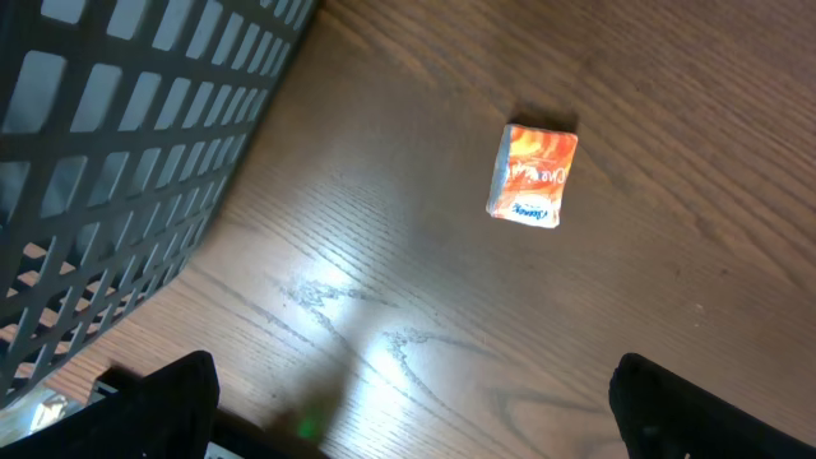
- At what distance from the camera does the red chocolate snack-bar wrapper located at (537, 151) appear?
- 316 mm.
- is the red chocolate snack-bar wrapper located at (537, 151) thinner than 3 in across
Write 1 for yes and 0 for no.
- 1
